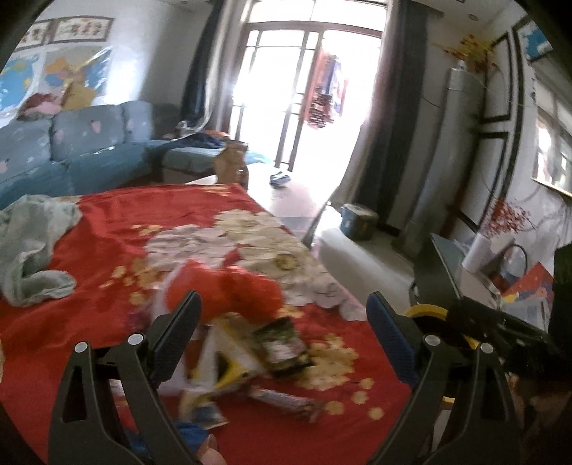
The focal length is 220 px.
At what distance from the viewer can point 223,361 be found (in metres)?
0.18

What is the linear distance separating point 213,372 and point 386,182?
205.2cm

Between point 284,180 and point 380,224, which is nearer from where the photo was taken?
point 284,180

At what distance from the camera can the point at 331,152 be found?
8.752 ft

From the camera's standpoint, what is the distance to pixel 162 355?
0.202ft

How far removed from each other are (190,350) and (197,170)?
5.586 feet

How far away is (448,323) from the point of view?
1.300 feet

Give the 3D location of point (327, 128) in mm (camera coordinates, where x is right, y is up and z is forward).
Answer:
(576, 1433, 2701)

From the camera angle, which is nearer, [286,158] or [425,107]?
[425,107]

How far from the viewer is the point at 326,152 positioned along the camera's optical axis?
106.18 inches

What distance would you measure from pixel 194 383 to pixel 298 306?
181mm

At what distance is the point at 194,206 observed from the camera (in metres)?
0.50

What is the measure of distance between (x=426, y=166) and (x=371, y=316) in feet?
6.48

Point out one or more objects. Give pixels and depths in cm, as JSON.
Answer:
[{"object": "yellow-and-white wrapper", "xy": [225, 361], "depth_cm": 18.2}, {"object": "long foil wrapper", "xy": [286, 402], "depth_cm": 16.0}, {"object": "dark green packet", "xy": [282, 345], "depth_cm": 21.7}, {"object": "crumpled red bag", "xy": [229, 286], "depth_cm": 20.6}, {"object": "red floral cloth", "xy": [107, 229], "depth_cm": 33.3}]

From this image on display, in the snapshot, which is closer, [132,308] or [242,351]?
[242,351]

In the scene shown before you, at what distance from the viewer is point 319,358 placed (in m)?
0.22

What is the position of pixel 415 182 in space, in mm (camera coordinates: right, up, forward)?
(1198, 483, 1729)

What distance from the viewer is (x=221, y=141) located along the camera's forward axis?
2123 mm
